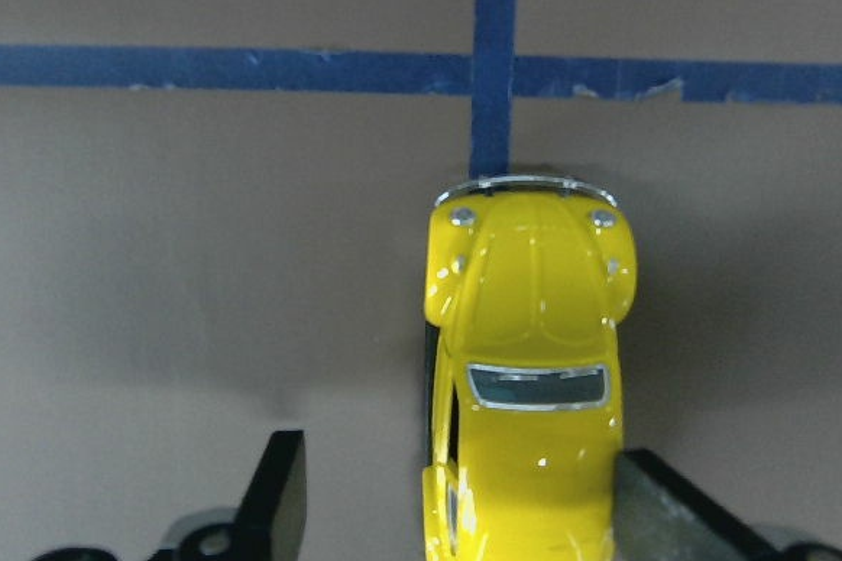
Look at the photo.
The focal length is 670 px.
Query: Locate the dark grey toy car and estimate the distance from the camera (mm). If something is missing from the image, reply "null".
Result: null
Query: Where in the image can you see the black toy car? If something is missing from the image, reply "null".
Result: null
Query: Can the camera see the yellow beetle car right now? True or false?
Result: True.
